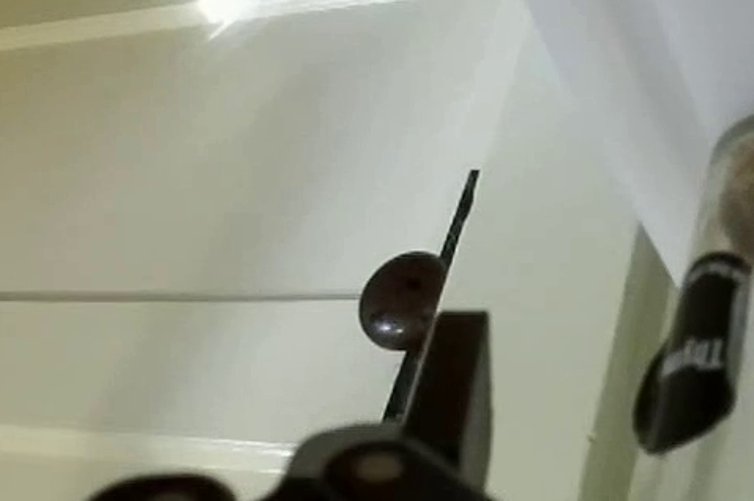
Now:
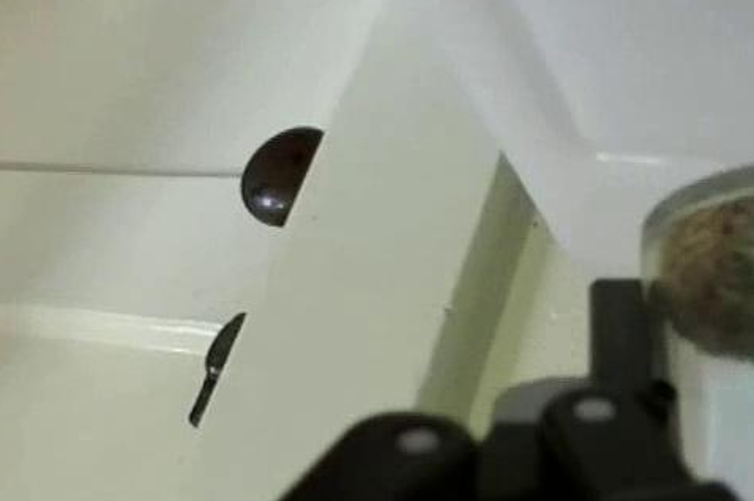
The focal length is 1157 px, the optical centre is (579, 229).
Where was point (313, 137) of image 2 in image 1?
[428, 263]
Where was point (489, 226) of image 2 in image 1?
[622, 352]
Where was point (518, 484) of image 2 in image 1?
on the gripper
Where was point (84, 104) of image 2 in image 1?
[189, 234]
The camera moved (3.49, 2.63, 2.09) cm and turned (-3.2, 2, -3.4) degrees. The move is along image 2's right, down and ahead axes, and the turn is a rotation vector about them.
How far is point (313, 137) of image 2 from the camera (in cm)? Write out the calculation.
Same point in image 1: (428, 263)
Lens distortion: small
Corrected for the turn = (428, 263) rotated by (3.2, -2, 3.4) degrees = (387, 188)
Disparity in x = 387 - 313 = 74 px
Pixels from centre = 387 - 579 = -192 px
Depth = (focal length * move right - pixels from centre * move ahead) / disparity = (1157 * 3.49 - (-192) * 2.09) / 74 = (4037.93 - (-401.28)) / 74 = 4439.21 / 74 = 60.0 cm
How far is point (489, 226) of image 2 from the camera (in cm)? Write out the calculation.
Same point in image 1: (622, 352)
Lens distortion: small
Corrected for the turn = (622, 352) rotated by (3.2, -2, 3.4) degrees = (576, 288)
Disparity in x = 576 - 489 = 87 px
Pixels from centre = 576 - 579 = -3 px
Depth = (focal length * move right - pixels from centre * move ahead) / disparity = (1157 * 3.49 - (-3) * 2.09) / 87 = (4037.93 - (-6.27)) / 87 = 4044.2 / 87 = 46.5 cm
